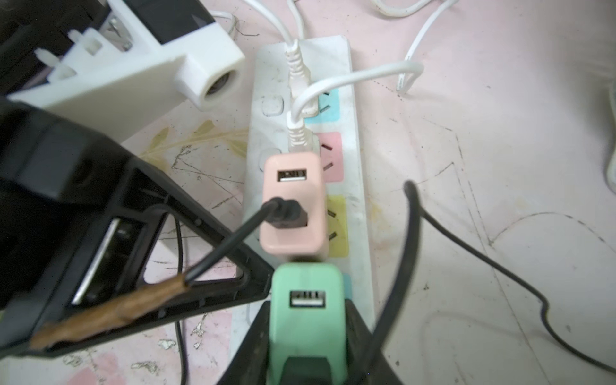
The picture puts the power strip at (358, 187) at a depth of 13cm.
In camera coordinates, point (449, 51) has a depth of 19cm.
The pink USB charger at (293, 240) lies at roughly 8cm from the camera.
Of point (68, 303) and point (440, 121), the one in front from the camera's view is point (68, 303).
Between the mint-green USB charger at (307, 277) and point (455, 331), the one closer to the camera is the mint-green USB charger at (307, 277).
Looking through the camera, point (307, 249) is about 8cm away.
